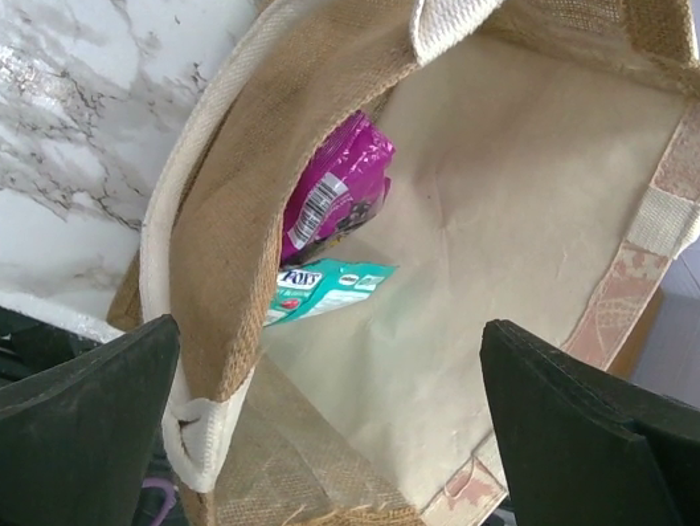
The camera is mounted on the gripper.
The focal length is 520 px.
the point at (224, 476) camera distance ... 25.8cm
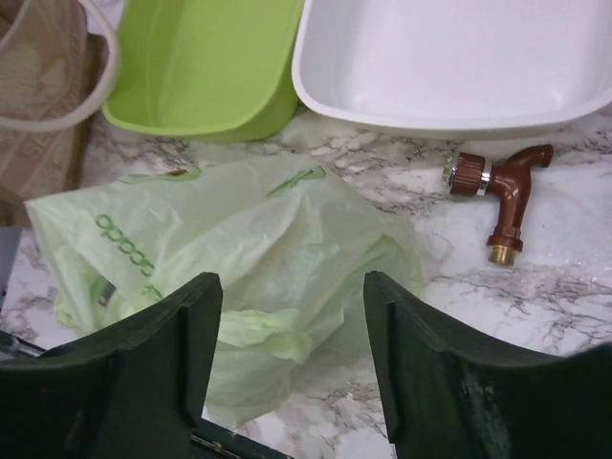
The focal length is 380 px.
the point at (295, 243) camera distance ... 24.3cm
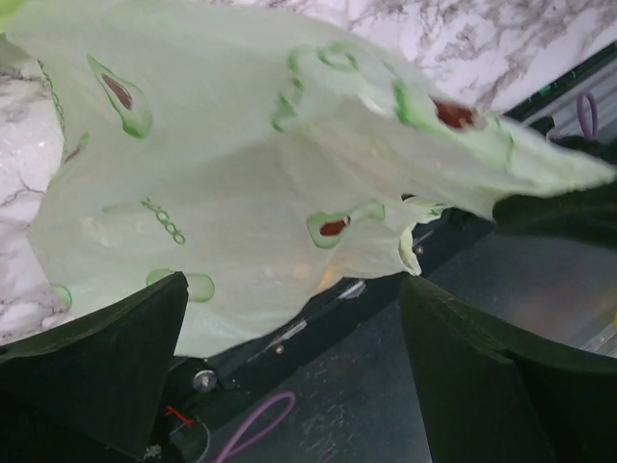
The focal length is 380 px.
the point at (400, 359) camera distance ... 59.1cm
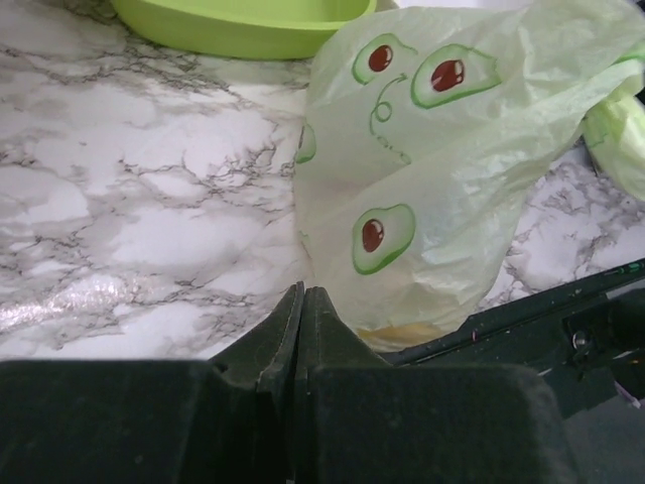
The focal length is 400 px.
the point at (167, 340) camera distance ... 32.9cm
